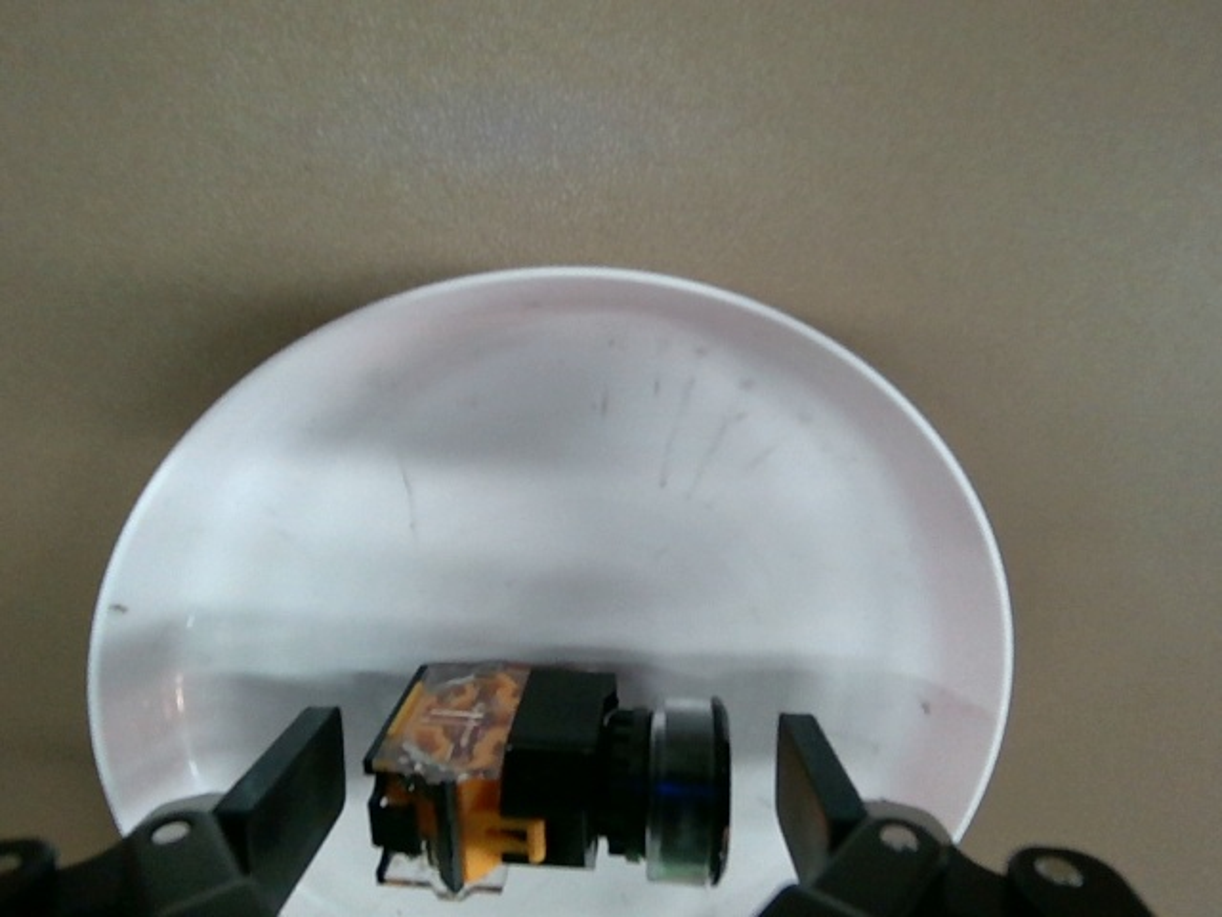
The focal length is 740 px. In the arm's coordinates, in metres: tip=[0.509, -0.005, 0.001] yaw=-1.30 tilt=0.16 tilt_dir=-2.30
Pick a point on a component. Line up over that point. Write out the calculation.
Component: at (503, 763)
Going straight down, the gripper lands at: (566, 730)
Error right in the image ~ -0.012 m
Error up in the image ~ 0.012 m, after correcting for the viewing angle (in raw pixels, the point is below the landing spot)
Image right, in the arm's axes = (cos(yaw), sin(yaw)) = (cos(-1.30), sin(-1.30)) = (0.267, -0.964)
Image up, in the arm's axes = (-sin(yaw), cos(yaw)) = (0.964, 0.267)
Move = error right * image right + error up * image up = -0.012 * (0.267, -0.964) + 0.012 * (0.964, 0.267) = (0.008, 0.015) m
Goal = tip + move = (0.509, -0.005) + (0.008, 0.015) = (0.517, 0.010) m
Length of the move = sqrt(0.008**2 + 0.015**2) = 0.017 m
Lined up before moving (within 0.02 m)? 0.017 < 0.02, so yes
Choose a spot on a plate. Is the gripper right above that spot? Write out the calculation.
Plate: at (631, 472)
Going straight down, the gripper lands at: (566, 730)
Error right in the image ~ 0.015 m
Error up in the image ~ 0.058 m
Image right, in the arm's axes = (cos(yaw), sin(yaw)) = (cos(-1.30), sin(-1.30)) = (0.267, -0.964)
Image up, in the arm's axes = (-sin(yaw), cos(yaw)) = (0.964, 0.267)
Move = error right * image right + error up * image up = 0.015 * (0.267, -0.964) + 0.058 * (0.964, 0.267) = (0.060, 0.001) m
Goal = tip + move = (0.509, -0.005) + (0.060, 0.001) = (0.569, -0.004) m
Length of the move = sqrt(0.060**2 + 0.001**2) = 0.060 m
Lined up (within 0.02 m)? 0.060 >= 0.02, so no
